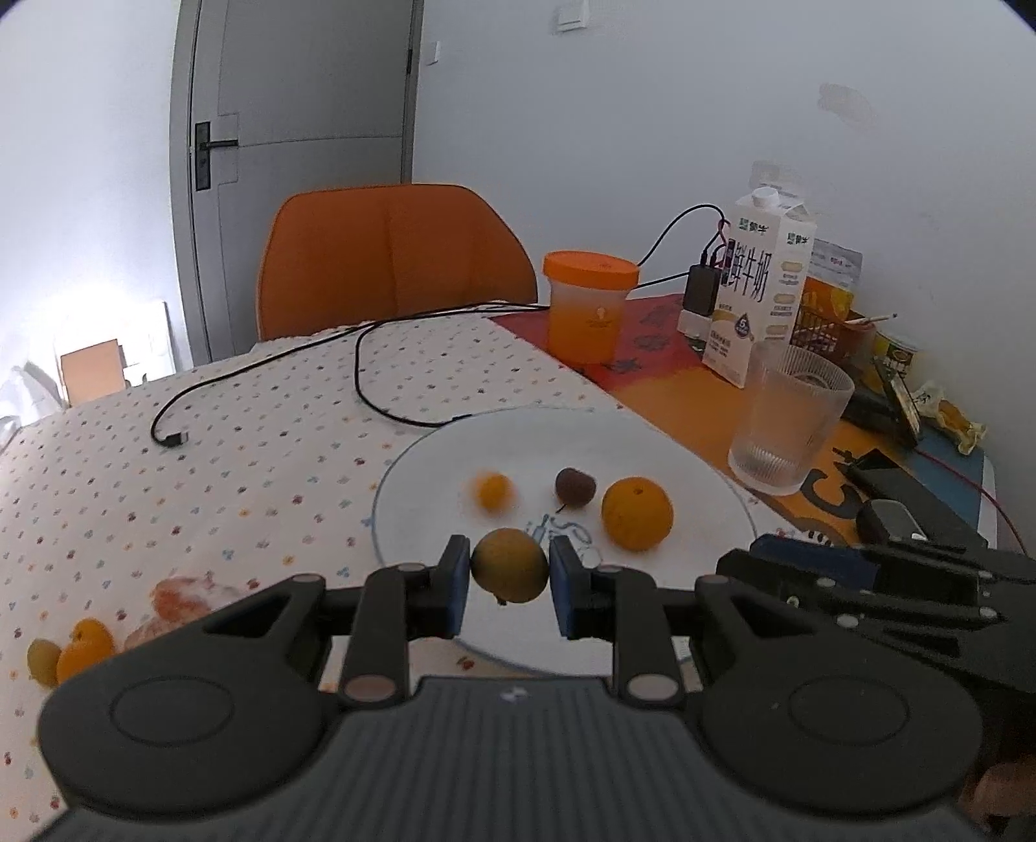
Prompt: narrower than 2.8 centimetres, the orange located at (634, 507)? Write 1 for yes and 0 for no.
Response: 0

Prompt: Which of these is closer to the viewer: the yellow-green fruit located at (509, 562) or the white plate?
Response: yellow-green fruit

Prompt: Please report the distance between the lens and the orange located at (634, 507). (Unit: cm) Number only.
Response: 25.3

